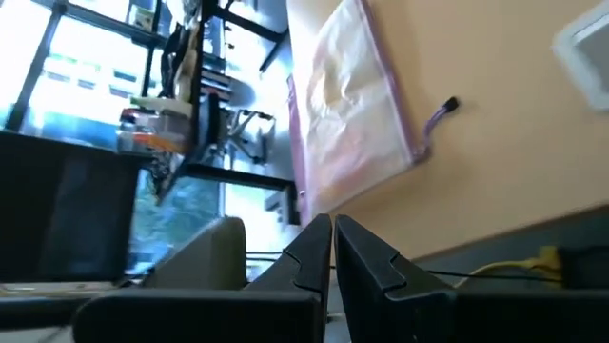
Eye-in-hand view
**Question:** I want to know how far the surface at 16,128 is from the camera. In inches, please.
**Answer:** The camera is 94.1 inches from the surface at 16,128.

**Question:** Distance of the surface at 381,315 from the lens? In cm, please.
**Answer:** I'd say 6.3 centimeters.

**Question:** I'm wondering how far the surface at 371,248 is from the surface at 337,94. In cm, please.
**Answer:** Around 42.8 centimeters.

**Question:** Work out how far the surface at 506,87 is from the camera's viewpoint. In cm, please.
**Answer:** That's 28.3 centimeters.

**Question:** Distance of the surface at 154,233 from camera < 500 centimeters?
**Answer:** Yep.

